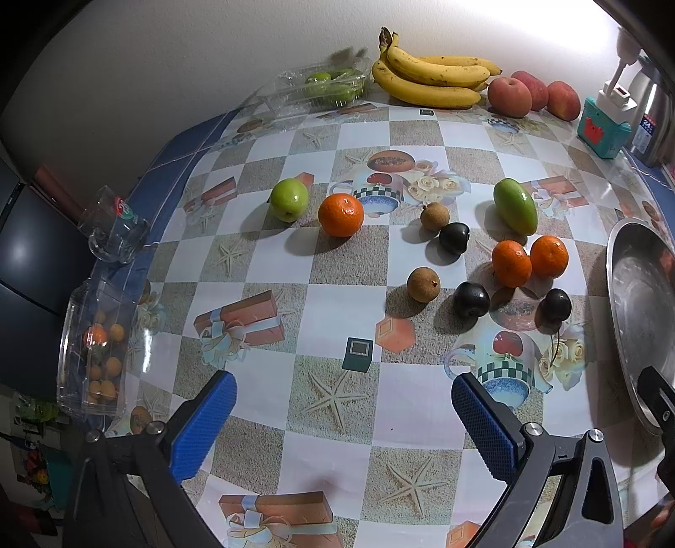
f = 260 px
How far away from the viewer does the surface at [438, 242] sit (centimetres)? 21.3
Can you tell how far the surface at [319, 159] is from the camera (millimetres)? 288
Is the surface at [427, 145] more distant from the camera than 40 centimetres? no
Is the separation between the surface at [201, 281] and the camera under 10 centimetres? no
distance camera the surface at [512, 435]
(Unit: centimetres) 6.1
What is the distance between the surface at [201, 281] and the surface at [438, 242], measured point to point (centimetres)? 24.5
